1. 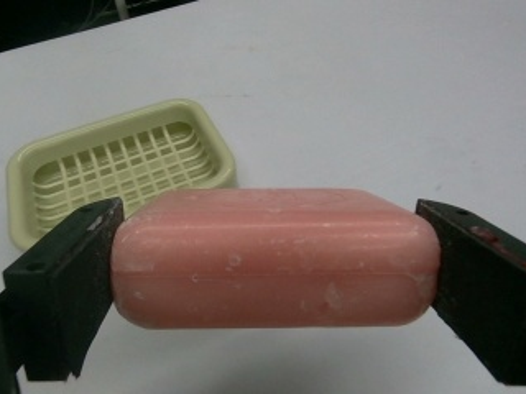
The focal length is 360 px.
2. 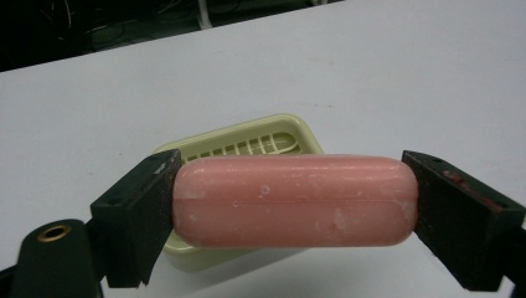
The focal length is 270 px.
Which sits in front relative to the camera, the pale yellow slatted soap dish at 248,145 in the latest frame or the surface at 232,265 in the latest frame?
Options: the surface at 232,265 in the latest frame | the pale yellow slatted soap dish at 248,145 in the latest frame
the surface at 232,265 in the latest frame
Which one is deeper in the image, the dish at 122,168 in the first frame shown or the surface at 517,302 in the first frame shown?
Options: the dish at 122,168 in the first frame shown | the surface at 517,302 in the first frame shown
the dish at 122,168 in the first frame shown
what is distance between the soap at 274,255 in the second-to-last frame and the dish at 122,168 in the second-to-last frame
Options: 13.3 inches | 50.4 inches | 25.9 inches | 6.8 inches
6.8 inches
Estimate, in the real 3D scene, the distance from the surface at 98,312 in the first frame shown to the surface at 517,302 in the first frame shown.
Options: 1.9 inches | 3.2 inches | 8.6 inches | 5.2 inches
3.2 inches
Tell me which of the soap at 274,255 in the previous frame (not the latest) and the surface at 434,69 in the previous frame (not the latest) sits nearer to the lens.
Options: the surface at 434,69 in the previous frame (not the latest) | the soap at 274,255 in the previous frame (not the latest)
the soap at 274,255 in the previous frame (not the latest)
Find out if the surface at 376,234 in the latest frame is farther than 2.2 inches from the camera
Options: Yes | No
Yes
